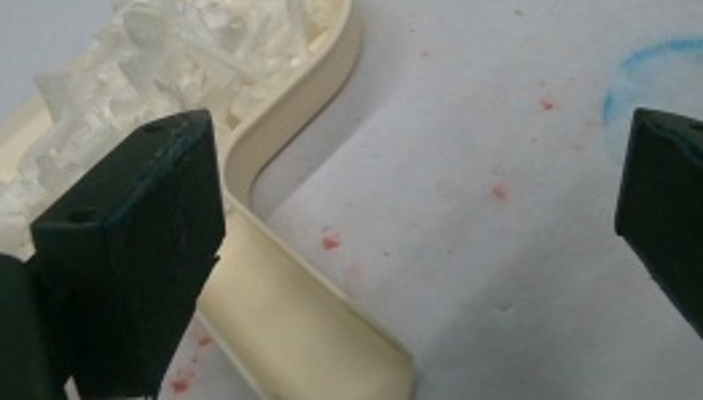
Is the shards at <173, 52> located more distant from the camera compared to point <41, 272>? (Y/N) Y
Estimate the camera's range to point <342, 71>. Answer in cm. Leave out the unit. 17.3
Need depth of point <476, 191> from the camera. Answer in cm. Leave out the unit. 14.9
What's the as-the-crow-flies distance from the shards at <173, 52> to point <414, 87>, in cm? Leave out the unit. 6.9
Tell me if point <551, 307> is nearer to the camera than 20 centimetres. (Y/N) Y
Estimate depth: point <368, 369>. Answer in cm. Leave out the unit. 13.7
